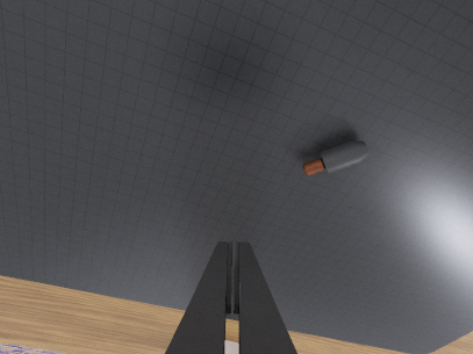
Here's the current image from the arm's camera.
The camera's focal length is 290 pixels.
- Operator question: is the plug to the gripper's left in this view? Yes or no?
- No
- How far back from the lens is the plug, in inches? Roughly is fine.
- Approximately 8 inches
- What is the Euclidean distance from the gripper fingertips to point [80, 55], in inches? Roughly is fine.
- Approximately 5 inches
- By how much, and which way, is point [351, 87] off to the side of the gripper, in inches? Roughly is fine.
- 3 inches to the right
